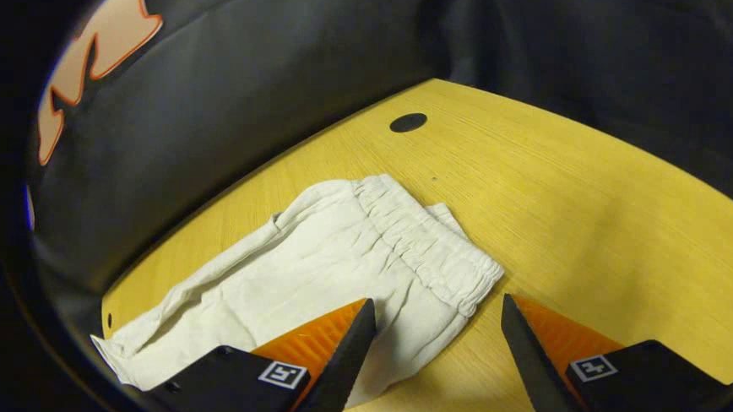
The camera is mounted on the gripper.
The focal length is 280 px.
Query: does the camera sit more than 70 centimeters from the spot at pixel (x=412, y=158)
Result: No.
